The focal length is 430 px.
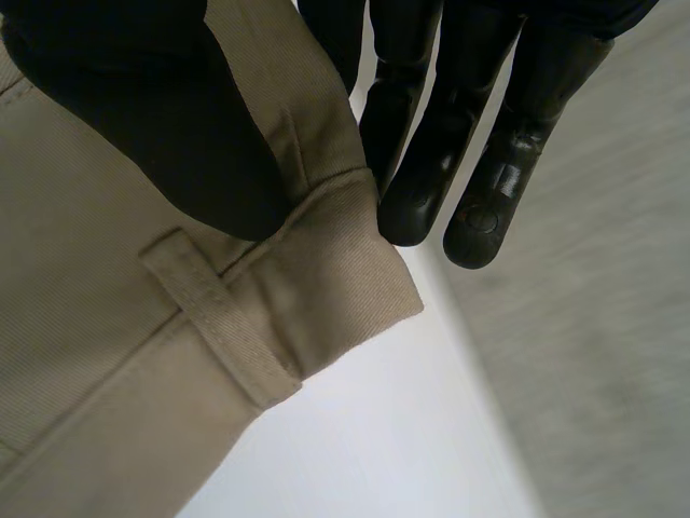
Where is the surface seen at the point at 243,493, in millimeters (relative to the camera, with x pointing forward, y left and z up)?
(245, 57, -138)

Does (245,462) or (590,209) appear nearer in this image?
(245,462)

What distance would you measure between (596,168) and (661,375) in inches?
10.06

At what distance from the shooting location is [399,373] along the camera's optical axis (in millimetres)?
444

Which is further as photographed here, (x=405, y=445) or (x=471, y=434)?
(x=471, y=434)

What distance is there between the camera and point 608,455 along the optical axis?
0.526m

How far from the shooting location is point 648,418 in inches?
19.76

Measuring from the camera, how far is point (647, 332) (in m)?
0.498

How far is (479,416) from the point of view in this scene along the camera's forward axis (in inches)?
22.65

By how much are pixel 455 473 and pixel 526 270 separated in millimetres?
271

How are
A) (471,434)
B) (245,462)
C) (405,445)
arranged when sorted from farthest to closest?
(471,434), (405,445), (245,462)

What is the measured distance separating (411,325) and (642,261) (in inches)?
11.12

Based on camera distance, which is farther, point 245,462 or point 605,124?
point 605,124

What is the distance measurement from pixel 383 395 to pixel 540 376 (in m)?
0.278

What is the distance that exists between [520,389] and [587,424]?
8.7cm

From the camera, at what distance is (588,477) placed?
539mm

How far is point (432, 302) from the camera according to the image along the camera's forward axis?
609mm

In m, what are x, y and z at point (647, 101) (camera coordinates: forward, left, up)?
(0.488, -0.355, 0.178)

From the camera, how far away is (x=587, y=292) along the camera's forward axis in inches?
20.87

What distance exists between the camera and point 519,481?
58.3 centimetres

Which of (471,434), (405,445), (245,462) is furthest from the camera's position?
(471,434)

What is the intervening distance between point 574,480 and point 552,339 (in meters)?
0.185

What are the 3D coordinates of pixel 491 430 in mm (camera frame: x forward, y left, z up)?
(585, -207, -242)
